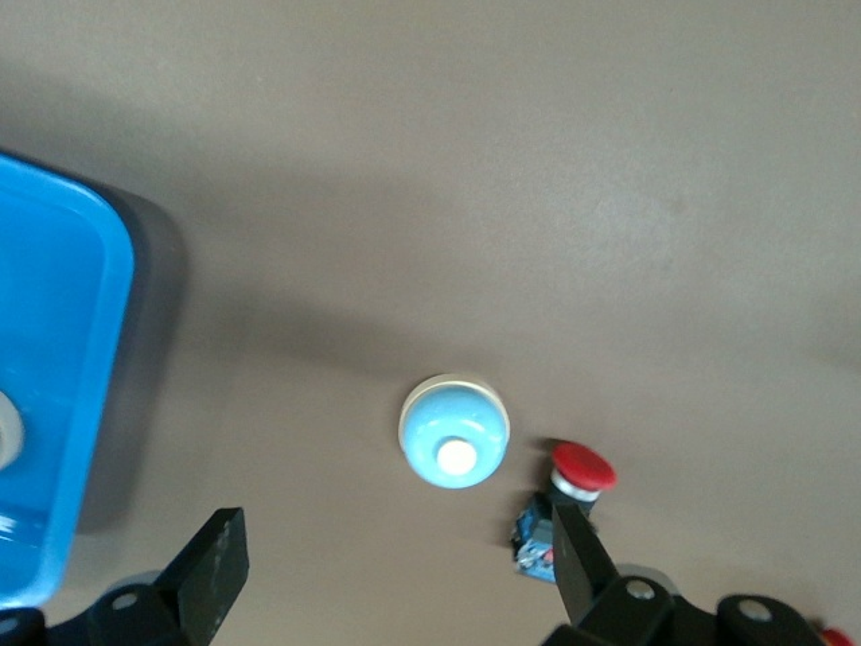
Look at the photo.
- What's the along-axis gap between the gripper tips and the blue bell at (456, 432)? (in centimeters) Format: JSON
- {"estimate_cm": 10.9}
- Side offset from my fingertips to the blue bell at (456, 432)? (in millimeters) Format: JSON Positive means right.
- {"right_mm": 24}
